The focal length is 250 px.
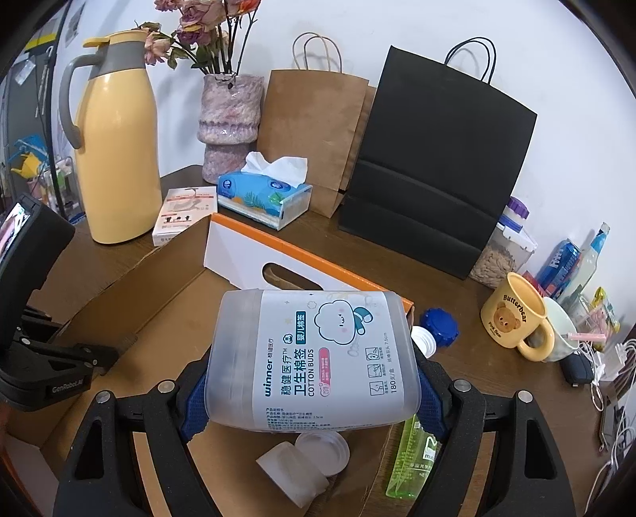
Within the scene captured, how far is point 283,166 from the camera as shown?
1.351 feet

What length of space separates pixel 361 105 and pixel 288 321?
0.383m

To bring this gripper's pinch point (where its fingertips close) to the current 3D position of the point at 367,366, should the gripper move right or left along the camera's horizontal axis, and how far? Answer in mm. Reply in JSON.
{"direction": "right", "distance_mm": 19}

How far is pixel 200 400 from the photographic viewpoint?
73mm

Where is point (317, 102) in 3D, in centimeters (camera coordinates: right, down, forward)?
(0.5, -29.2, 35.3)

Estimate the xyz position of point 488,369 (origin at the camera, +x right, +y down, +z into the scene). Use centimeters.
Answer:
(22.5, 12.8, 23.7)

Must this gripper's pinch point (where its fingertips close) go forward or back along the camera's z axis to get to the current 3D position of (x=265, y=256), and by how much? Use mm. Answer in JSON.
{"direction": "forward", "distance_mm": 104}

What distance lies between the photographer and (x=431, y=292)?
0.332 meters

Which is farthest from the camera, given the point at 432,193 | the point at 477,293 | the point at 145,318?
the point at 477,293

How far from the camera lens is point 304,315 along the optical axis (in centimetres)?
9.7

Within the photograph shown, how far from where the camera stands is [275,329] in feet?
0.304

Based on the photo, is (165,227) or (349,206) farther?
(349,206)

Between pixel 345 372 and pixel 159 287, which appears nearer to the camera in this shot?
pixel 345 372

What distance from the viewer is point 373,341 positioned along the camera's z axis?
0.090m

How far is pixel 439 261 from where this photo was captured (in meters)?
0.378

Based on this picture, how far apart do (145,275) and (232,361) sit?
0.511ft

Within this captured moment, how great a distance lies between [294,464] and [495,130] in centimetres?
43.6

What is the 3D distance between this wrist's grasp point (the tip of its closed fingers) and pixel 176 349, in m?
0.145

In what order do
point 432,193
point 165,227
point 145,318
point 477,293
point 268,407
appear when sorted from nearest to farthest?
point 268,407 → point 145,318 → point 165,227 → point 432,193 → point 477,293

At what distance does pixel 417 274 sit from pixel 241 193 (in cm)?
30.5

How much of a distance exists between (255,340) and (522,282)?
41.0 cm

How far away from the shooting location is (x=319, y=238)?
0.381 metres

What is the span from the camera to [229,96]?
0.340 meters

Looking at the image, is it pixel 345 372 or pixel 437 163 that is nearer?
pixel 345 372

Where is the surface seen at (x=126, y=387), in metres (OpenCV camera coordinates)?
(-0.162, 0.102, 0.146)

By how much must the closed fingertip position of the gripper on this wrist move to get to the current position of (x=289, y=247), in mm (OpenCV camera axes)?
(-23, -56, 91)

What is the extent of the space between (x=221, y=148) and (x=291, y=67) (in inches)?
8.75
